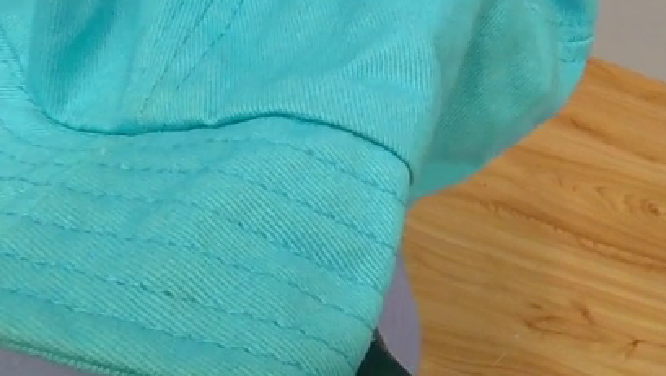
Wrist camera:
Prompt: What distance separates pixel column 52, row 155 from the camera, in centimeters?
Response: About 12.0 centimeters.

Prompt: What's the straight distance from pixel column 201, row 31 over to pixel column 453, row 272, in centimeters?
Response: 36.1 centimeters or so.

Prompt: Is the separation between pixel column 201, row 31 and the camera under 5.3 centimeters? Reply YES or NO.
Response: NO

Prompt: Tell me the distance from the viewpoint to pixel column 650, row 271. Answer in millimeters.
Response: 503 millimeters from the camera.

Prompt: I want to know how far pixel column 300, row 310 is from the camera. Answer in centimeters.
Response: 9.1 centimeters from the camera.

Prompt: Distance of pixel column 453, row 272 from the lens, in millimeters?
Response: 466 millimeters or so.

